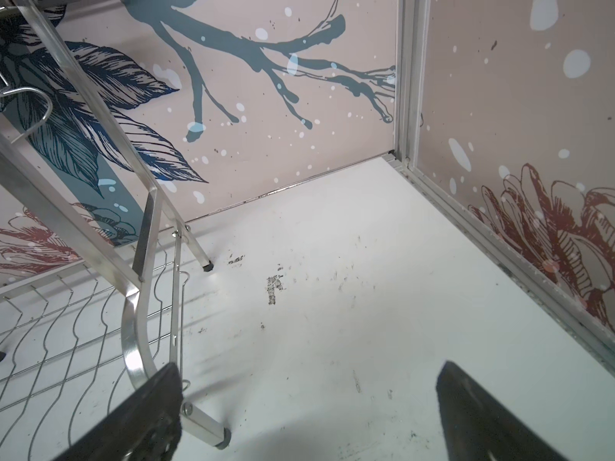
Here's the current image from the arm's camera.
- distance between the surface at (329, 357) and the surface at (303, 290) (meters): 0.092
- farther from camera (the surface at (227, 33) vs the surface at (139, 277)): surface at (227, 33)
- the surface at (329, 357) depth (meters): 0.293
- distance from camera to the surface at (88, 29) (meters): 0.366
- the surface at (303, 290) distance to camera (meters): 0.360
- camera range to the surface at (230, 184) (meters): 0.548
